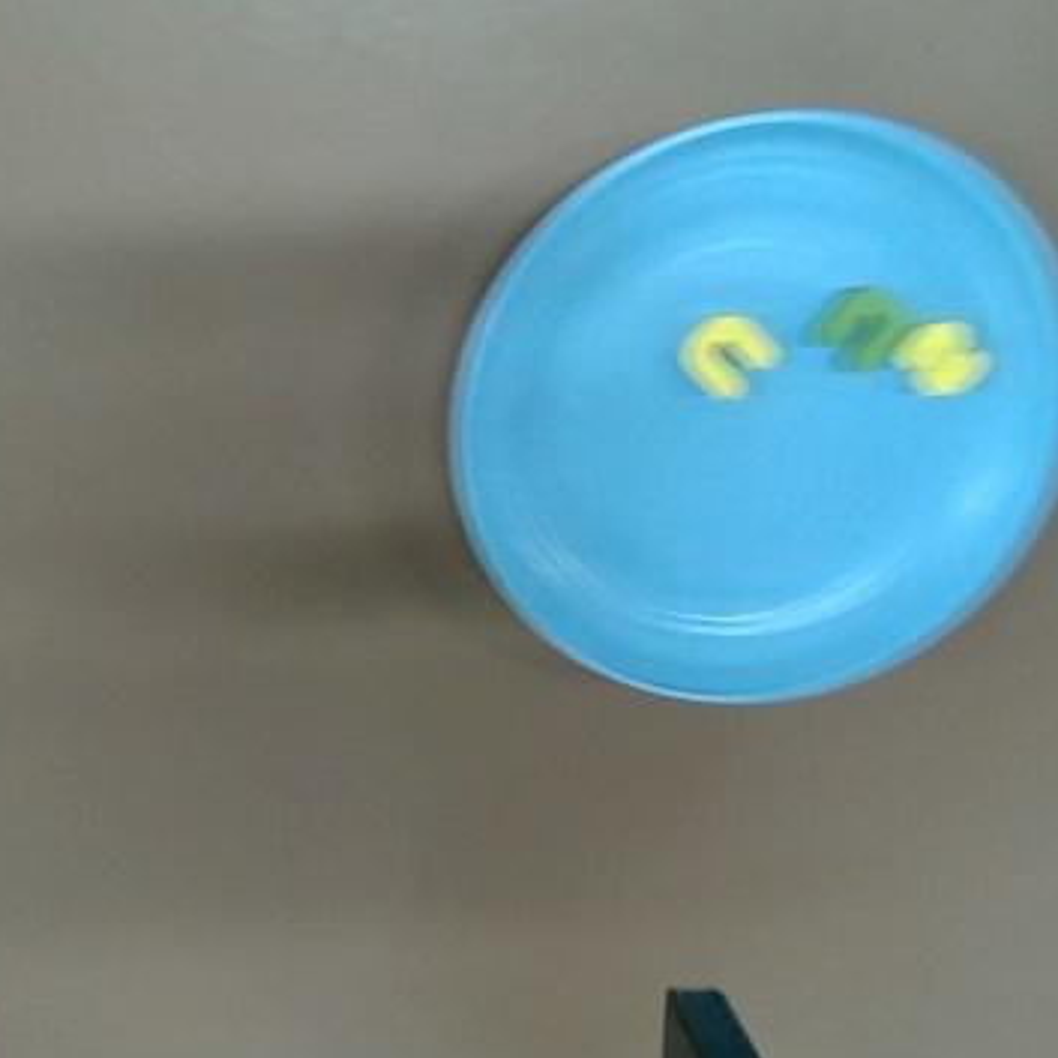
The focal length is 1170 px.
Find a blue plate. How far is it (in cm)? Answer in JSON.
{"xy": [765, 421], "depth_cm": 39.4}
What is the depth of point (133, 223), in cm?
37.6
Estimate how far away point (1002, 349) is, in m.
0.38
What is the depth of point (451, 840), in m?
0.47
